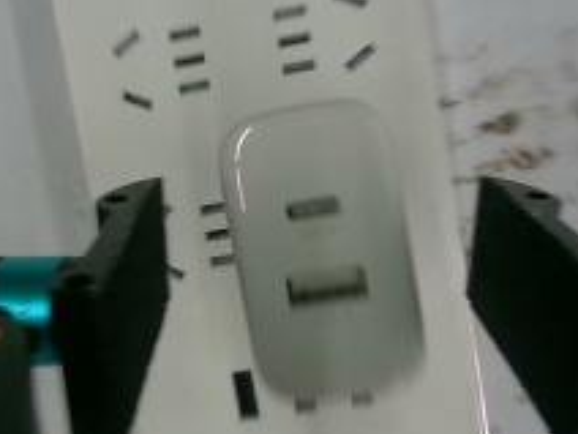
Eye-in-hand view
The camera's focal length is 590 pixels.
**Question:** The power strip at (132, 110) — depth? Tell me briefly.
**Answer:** Looks like 14.0 cm.

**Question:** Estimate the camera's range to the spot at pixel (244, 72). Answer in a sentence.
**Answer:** It's about 13.7 cm away.

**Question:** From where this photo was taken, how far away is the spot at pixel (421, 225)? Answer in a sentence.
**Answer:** It's 14.0 cm away.

